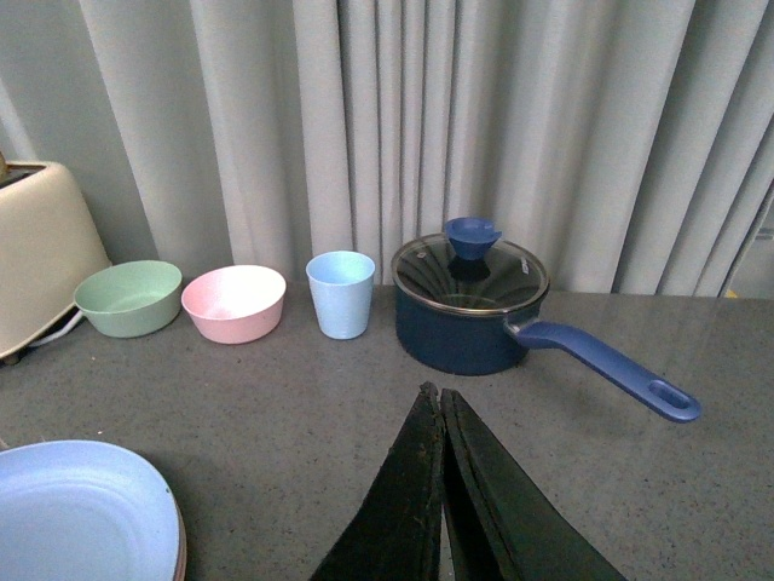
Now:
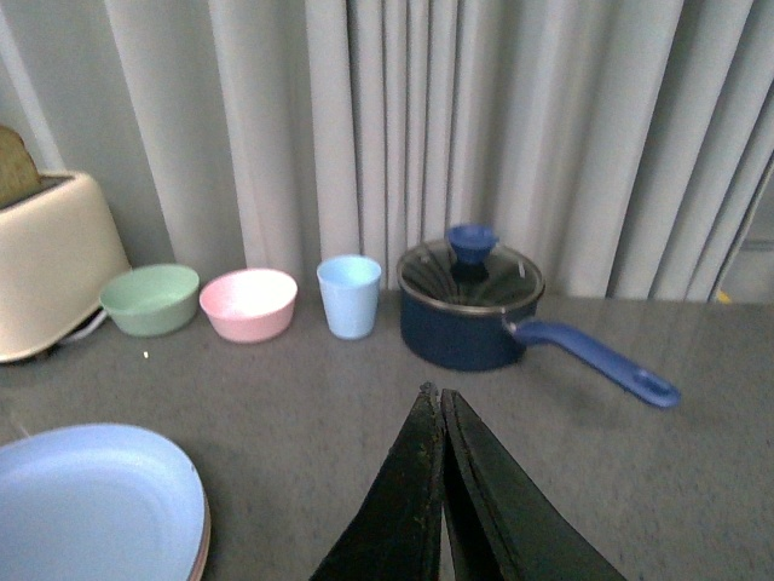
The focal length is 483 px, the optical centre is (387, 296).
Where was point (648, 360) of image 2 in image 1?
[658, 361]
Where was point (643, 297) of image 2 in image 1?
[651, 292]
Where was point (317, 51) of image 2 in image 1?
[304, 31]
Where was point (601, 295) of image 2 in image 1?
[607, 290]
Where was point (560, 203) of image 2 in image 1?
[564, 195]
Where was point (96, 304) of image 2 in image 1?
[70, 303]
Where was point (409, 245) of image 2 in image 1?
[404, 239]
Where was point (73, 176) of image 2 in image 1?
[44, 165]
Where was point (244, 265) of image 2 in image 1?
[231, 261]
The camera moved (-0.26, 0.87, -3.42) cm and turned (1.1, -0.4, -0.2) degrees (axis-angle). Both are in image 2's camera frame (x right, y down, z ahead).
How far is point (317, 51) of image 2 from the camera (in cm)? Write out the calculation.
Same point in image 1: (304, 31)
Lens distortion: small
Corrected for the turn = (304, 31) rotated by (-1.1, 0.4, 0.2) degrees = (309, 43)
Parallax in x = 309 - 317 = -8 px, too small to triangulate
Estimated depth ≈ 52.0 cm
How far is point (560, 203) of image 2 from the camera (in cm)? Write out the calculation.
Same point in image 1: (564, 195)
Lens distortion: small
Corrected for the turn = (564, 195) rotated by (-1.1, 0.4, 0.2) degrees = (567, 205)
Parallax in x = 567 - 560 = 7 px, too small to triangulate
Estimated depth ≈ 64.5 cm
